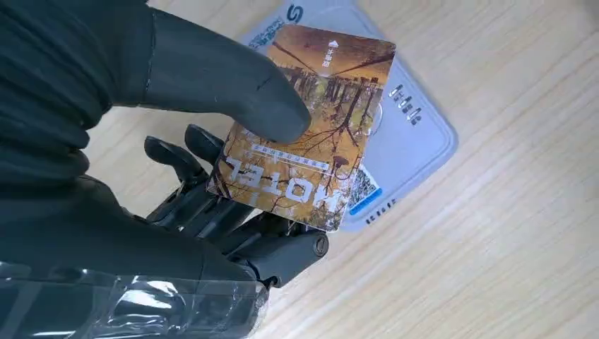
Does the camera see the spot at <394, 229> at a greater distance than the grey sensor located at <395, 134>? yep
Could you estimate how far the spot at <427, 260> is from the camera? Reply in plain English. About 7.8 in from the camera.
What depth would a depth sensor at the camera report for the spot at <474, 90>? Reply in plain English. It's 7.3 in away.
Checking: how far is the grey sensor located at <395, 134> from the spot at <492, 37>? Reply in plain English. That's roughly 3.5 in.
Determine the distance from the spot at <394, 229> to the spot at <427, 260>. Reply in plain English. Somewhere around 1.2 in.
